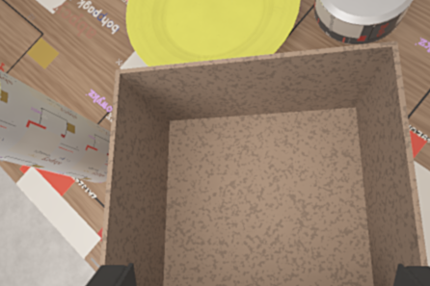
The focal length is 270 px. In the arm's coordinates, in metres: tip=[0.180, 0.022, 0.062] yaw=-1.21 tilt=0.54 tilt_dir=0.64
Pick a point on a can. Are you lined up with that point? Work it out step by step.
Can: at (15, 122)
Going straight down, the gripper lands at: (276, 247)
Gap right in the picture ≈ -0.150 m
Gap up in the picture ≈ 0.077 m
Picture right, in the arm's axes = (cos(yaw), sin(yaw)) = (cos(-1.21), sin(-1.21)) = (0.353, -0.936)
Picture up, in the arm's axes = (-sin(yaw), cos(yaw)) = (0.936, 0.353)
Move = gap right * picture right + gap up * picture up = -0.150 * (0.353, -0.936) + 0.077 * (0.936, 0.353) = (0.019, 0.168) m
Target = tip + move = (0.180, 0.022) + (0.019, 0.168) = (0.199, 0.190) m
Length of the move = sqrt(0.019^2 + 0.168^2) = 0.169 m
Lined up (within 0.02 m)? 0.169 >= 0.02, so no
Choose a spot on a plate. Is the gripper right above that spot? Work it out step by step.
Plate: at (212, 3)
Going straight down, the gripper lands at: (276, 247)
Gap right in the picture ≈ -0.064 m
Gap up in the picture ≈ 0.253 m
Picture right, in the arm's axes = (cos(yaw), sin(yaw)) = (cos(-1.21), sin(-1.21)) = (0.353, -0.936)
Picture up, in the arm's axes = (-sin(yaw), cos(yaw)) = (0.936, 0.353)
Move = gap right * picture right + gap up * picture up = -0.064 * (0.353, -0.936) + 0.253 * (0.936, 0.353) = (0.214, 0.149) m
Target = tip + move = (0.180, 0.022) + (0.214, 0.149) = (0.394, 0.171) m
Length of the move = sqrt(0.214^2 + 0.149^2) = 0.261 m
Lined up (within 0.02 m)? 0.261 >= 0.02, so no
